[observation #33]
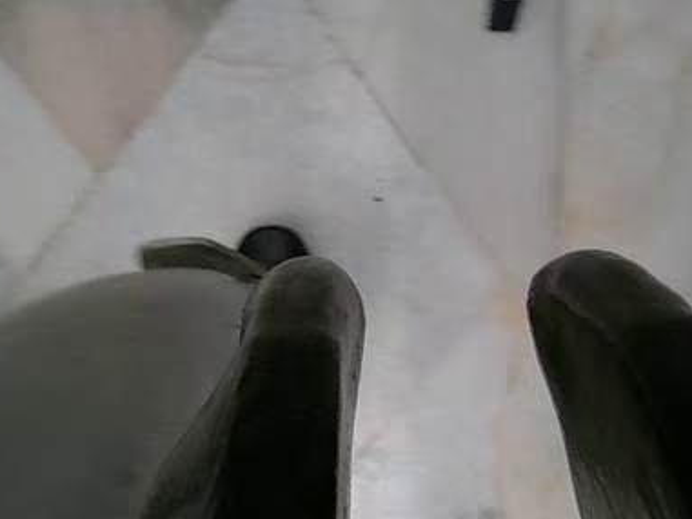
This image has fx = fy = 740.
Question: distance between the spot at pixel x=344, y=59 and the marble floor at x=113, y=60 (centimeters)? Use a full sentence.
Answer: Taking depth into account, the spot at pixel x=344, y=59 and the marble floor at x=113, y=60 are 19.1 centimeters apart.

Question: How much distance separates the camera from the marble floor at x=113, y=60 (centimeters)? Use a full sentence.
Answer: From where the picture was taken, the marble floor at x=113, y=60 is about 60.2 centimeters away.

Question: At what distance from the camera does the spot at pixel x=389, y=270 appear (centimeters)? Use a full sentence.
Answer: From where the picture was taken, the spot at pixel x=389, y=270 is about 62.2 centimeters away.

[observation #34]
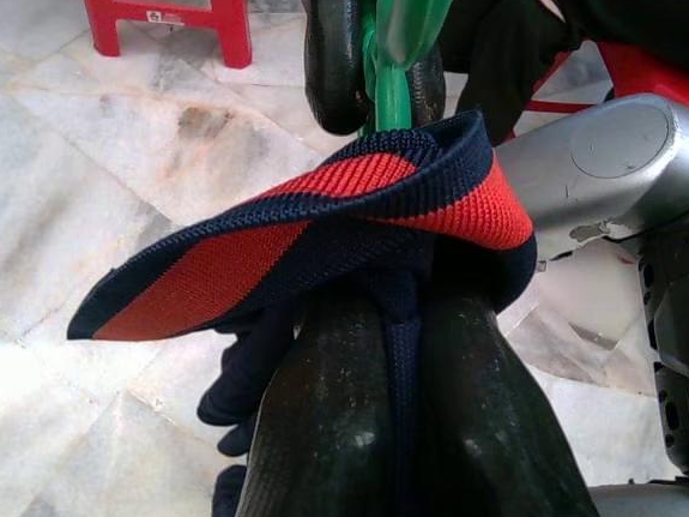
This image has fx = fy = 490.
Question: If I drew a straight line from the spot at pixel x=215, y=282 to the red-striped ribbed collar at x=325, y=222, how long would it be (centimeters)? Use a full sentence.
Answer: The spot at pixel x=215, y=282 and the red-striped ribbed collar at x=325, y=222 sit about 2.1 centimeters from each other.

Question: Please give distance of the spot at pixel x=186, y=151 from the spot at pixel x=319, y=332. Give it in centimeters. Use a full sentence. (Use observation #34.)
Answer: In the real scene, the spot at pixel x=186, y=151 and the spot at pixel x=319, y=332 are separated by 103.1 centimeters, point to point.

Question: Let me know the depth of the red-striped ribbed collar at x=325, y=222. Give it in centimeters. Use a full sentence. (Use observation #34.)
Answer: The photo places the red-striped ribbed collar at x=325, y=222 at a depth of 6.2 centimeters.

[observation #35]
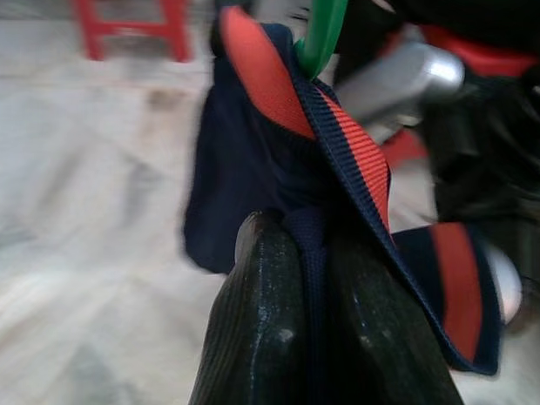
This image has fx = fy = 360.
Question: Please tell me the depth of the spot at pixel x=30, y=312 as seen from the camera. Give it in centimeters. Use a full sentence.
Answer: Measured from the camera, the spot at pixel x=30, y=312 is 82.7 centimeters away.

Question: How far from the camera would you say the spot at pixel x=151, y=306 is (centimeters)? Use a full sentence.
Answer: The camera is separated from the spot at pixel x=151, y=306 by 86.0 centimeters.

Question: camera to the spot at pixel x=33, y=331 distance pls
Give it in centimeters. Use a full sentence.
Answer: The spot at pixel x=33, y=331 sits 81.4 centimeters from the camera.

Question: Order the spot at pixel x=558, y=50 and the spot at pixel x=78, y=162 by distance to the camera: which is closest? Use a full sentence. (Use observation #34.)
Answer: For the spot at pixel x=558, y=50 versus the spot at pixel x=78, y=162, closer to the camera is the spot at pixel x=558, y=50.

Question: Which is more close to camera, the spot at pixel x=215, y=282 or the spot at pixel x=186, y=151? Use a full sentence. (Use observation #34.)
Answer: Between the spot at pixel x=215, y=282 and the spot at pixel x=186, y=151, the one more in the foreground is the spot at pixel x=215, y=282.

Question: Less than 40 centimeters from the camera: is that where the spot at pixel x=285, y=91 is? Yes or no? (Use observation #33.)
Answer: No.

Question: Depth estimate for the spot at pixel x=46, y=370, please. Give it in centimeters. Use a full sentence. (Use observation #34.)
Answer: The camera sees the spot at pixel x=46, y=370 at a depth of 79.4 centimeters.

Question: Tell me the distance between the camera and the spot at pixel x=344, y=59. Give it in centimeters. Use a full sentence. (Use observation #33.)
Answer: The estimated depth of the spot at pixel x=344, y=59 from the camera is 60.2 centimeters.

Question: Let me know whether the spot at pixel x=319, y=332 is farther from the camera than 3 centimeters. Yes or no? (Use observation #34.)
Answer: Yes.

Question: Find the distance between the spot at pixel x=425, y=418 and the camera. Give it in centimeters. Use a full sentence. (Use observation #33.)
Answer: The spot at pixel x=425, y=418 sits 63.5 centimeters from the camera.

